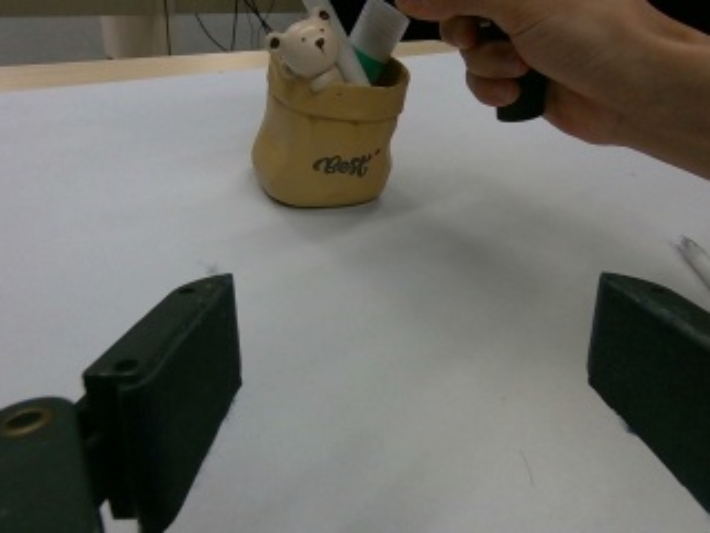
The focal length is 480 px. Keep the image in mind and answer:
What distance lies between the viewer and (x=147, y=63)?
18.19 inches

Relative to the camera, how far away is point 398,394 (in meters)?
0.198

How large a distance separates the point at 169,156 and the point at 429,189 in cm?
16.9

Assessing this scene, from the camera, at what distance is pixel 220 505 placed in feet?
0.506

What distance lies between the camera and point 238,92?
396 millimetres

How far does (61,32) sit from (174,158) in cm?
214.7

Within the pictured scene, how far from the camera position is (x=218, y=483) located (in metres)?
0.160

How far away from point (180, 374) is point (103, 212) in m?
0.213

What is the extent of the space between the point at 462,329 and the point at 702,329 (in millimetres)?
161

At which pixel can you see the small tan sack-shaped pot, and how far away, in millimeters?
(325, 134), 252 millimeters

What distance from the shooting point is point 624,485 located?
0.182 meters

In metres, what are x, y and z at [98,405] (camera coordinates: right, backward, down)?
(-0.034, -0.066, 0.019)

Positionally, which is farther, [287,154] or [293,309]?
[287,154]

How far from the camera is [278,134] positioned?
10.24 inches

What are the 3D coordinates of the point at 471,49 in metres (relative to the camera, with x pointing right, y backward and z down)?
(0.056, -0.227, -0.104)

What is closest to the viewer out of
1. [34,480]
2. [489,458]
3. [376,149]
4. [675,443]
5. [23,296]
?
[34,480]

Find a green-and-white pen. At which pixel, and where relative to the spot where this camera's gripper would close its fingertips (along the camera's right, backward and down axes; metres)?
(376, 27), offset (-0.005, -0.126, -0.125)

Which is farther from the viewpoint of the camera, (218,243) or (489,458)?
(218,243)

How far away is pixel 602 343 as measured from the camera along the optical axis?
0.093m
